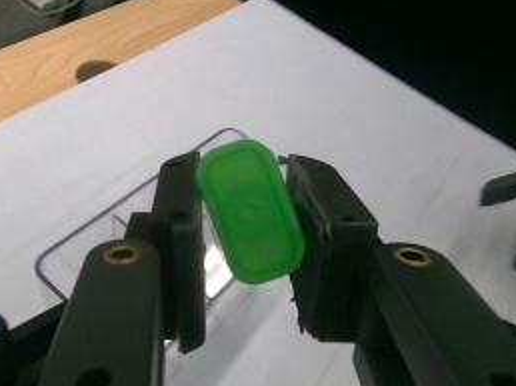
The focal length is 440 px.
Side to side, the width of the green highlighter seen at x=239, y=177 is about 0.017 m.
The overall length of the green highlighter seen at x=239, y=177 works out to 0.032 m.
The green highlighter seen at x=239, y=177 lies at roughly 0.097 m from the camera.
